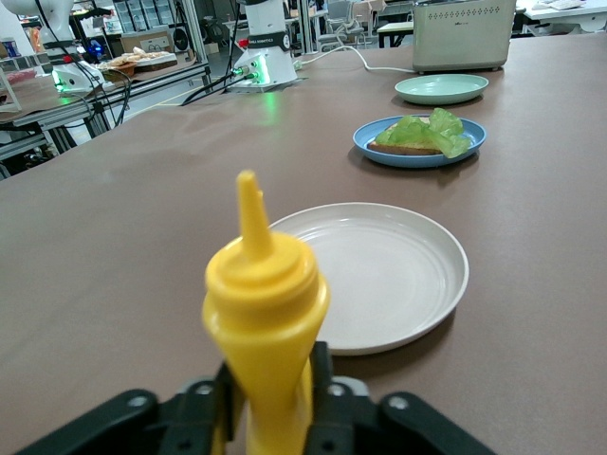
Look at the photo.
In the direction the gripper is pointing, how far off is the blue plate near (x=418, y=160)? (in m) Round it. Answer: Only counting the approach direction, the blue plate near (x=418, y=160) is forward of the fingertip plane by 0.34 m.
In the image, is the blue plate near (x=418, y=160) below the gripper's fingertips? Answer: No.
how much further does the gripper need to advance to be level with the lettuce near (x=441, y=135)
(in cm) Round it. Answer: To be level with the lettuce near (x=441, y=135), the gripper must still advance 36 cm.
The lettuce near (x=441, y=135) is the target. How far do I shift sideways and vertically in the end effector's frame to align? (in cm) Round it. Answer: Aligning the claw with the lettuce near (x=441, y=135) in the gripper's own frame takes 20 cm right and 15 cm up.
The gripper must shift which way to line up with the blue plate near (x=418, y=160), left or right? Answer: From the hand's current position, the blue plate near (x=418, y=160) is to the right.
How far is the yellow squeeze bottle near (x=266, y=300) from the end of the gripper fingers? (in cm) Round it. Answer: From the fingertips, the distance to the yellow squeeze bottle near (x=266, y=300) comes to 7 cm.
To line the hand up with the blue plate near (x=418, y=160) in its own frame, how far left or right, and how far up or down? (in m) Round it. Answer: In gripper coordinates, pointing the fingers straight at the blue plate near (x=418, y=160) calls for a shift of 0.17 m right and 0.11 m up.
